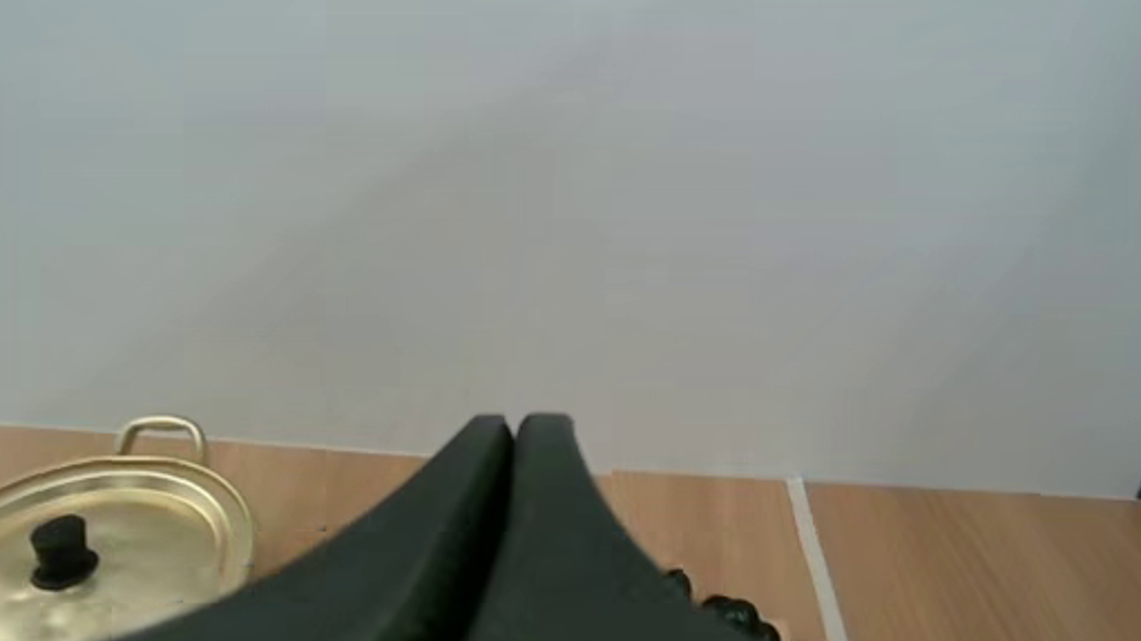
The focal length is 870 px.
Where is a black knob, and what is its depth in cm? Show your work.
Location: (61, 550)
Endpoints: (62, 517), (65, 588)
Size in the image = sqrt((65 - 62)^2 + (588 - 517)^2) = 71 px
Physical size: about 3.4 cm
Depth = focal length * physical size / size in the image = 870 * 3.4 / 71 = 41.7 cm
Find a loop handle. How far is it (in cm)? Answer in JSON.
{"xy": [161, 434], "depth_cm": 62.4}
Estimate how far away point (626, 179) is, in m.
0.54
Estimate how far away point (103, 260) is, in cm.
56.8
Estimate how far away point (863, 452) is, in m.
0.62
